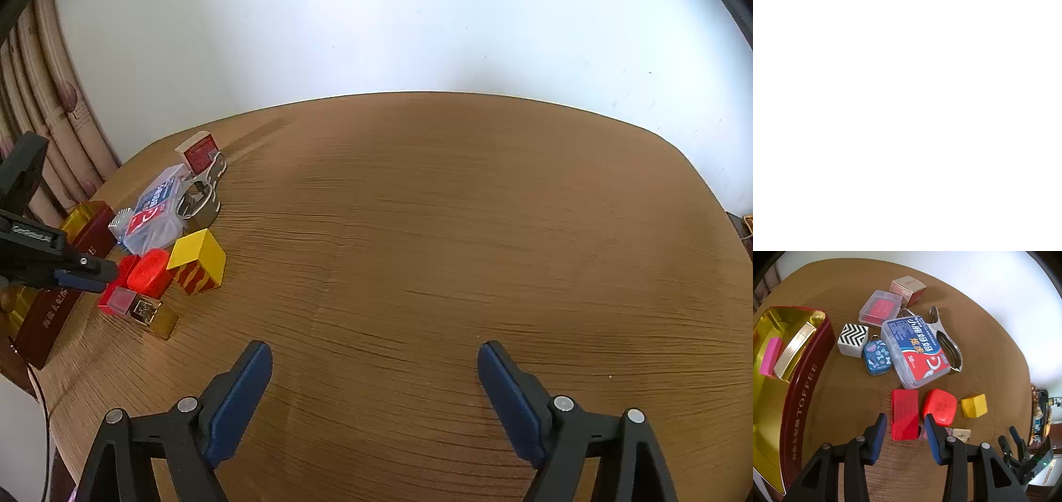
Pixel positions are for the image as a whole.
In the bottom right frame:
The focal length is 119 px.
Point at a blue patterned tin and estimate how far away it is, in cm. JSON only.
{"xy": [876, 358], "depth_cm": 13.0}
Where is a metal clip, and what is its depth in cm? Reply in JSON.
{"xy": [946, 342], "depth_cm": 17.7}
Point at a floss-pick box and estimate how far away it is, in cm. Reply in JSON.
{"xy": [917, 351], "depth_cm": 13.1}
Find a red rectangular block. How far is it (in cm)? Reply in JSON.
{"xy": [904, 415], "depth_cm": 13.6}
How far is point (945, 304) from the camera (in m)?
0.218
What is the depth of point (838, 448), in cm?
6.6
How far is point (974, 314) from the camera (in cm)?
26.8
